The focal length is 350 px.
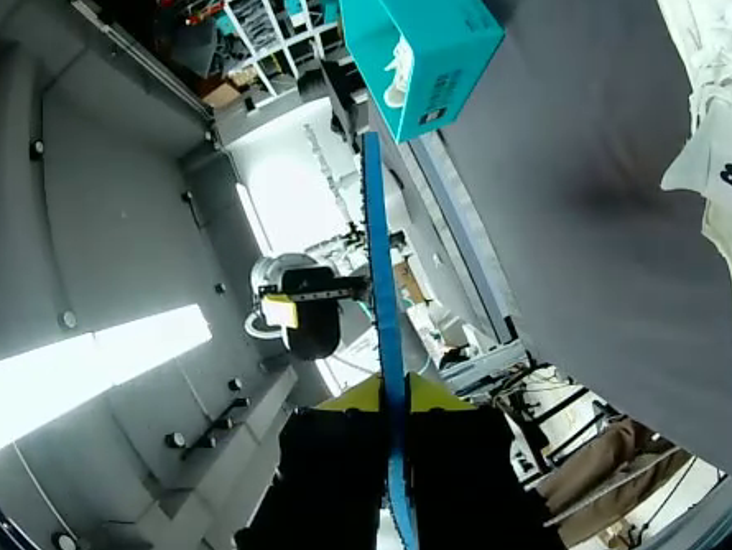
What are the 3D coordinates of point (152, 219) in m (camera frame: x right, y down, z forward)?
(-2.611, -0.605, 3.583)

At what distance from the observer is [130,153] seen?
11.057 ft

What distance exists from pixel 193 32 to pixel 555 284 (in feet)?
11.74

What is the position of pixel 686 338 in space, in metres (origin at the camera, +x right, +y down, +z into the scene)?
(0.364, 0.085, 0.265)

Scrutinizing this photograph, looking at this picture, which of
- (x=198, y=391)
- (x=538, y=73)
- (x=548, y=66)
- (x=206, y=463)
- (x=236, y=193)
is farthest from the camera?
(x=236, y=193)

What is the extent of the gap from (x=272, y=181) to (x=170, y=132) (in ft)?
5.68

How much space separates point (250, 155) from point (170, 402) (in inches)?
143.27

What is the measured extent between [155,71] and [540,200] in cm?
450.5

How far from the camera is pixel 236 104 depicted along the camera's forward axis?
4.61m

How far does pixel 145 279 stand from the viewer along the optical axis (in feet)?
10.33

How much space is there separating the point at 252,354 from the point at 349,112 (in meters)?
3.56

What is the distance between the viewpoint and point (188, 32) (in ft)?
7.82

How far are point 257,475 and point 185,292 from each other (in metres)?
2.26

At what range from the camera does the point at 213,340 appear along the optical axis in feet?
13.18

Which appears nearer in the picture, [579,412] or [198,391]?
[579,412]

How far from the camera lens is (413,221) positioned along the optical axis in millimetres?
2033

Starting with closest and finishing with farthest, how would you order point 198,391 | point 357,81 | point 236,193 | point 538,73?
point 538,73, point 198,391, point 357,81, point 236,193

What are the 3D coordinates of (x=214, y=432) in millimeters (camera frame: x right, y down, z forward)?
(-1554, 1605, 3019)

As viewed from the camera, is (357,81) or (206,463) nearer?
(206,463)

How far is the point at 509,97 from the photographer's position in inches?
17.09

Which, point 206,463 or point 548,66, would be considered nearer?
point 548,66

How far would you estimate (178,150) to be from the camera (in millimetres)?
4460

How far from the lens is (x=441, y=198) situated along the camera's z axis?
1279mm
